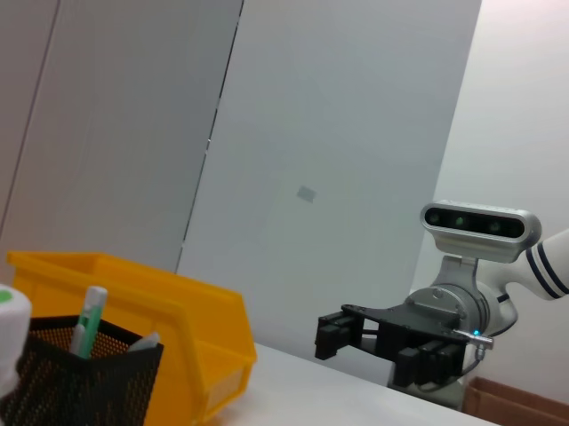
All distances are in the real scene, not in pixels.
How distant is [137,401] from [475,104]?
272.7 cm

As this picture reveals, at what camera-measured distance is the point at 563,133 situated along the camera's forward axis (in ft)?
8.78

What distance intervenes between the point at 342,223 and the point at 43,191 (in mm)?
469

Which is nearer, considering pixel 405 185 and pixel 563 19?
pixel 405 185

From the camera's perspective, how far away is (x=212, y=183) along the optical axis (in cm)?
95.6

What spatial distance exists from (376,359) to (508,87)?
2.26 m

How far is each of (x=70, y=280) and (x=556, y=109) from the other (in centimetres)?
274.4

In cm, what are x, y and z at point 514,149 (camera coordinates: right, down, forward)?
(117.5, -33.1, 272.5)

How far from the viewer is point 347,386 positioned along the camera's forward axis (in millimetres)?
772

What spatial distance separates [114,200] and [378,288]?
43.6 cm

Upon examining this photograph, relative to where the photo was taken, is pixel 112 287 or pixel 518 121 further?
pixel 518 121

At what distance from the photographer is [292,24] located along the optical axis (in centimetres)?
93.8

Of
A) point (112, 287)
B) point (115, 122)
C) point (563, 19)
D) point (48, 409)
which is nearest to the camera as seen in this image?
point (48, 409)

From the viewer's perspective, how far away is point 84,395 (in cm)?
30.4

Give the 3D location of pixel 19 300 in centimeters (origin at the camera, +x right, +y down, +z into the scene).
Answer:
(-5.7, 1.9, 12.1)

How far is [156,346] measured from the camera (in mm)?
354

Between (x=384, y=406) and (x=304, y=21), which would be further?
(x=304, y=21)

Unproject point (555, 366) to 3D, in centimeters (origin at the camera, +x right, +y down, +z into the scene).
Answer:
(136.0, 74.7, 268.8)

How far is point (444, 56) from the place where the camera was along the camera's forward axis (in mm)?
879

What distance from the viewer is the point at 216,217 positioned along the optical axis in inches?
37.48

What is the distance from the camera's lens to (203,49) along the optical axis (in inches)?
34.26

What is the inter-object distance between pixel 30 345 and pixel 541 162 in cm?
281.0

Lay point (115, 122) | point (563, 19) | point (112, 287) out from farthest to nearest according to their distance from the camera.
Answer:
point (563, 19) > point (115, 122) > point (112, 287)
